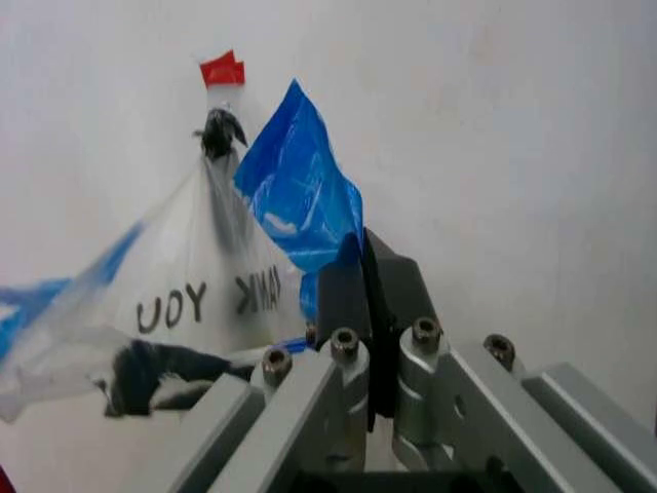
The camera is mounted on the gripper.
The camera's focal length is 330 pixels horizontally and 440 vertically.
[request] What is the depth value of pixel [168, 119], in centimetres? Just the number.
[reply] 47.1
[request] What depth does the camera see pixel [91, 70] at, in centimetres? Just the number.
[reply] 46.9
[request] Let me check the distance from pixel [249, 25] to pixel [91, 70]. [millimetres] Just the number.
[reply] 244
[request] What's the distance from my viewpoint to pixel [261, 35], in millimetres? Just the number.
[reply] 420
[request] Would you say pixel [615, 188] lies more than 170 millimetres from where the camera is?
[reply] yes
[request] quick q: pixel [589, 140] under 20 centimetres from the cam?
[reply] no
